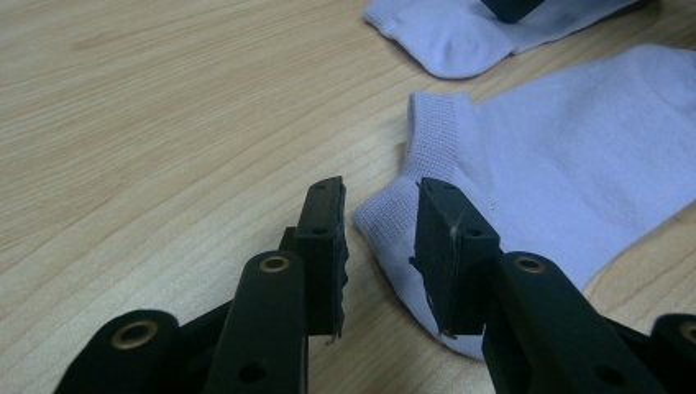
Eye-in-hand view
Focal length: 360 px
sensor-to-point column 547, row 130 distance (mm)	151
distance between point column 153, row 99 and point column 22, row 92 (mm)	57
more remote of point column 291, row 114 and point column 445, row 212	point column 291, row 114
